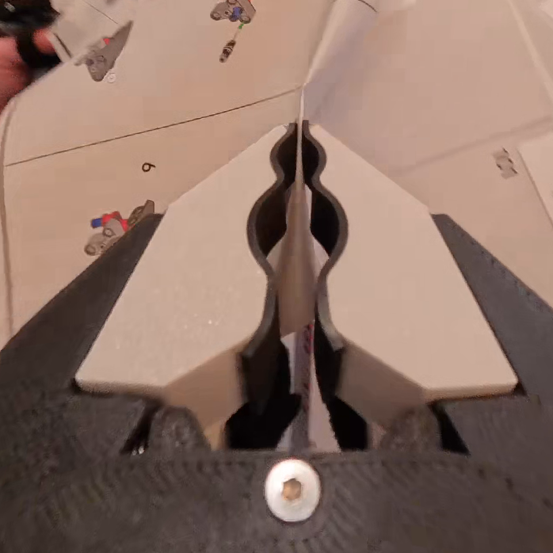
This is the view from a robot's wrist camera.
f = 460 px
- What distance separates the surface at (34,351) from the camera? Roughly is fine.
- Looking through the camera, the surface at (34,351) is about 7 centimetres away.
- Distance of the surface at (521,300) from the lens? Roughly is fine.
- The surface at (521,300) is at a depth of 8 centimetres.
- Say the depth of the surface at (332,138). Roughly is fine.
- The camera sees the surface at (332,138) at a depth of 12 centimetres.
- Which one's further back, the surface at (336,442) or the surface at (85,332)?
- Between the surface at (336,442) and the surface at (85,332), the greater distance from the camera belongs to the surface at (336,442).
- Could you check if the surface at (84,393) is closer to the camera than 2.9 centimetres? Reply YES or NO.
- NO
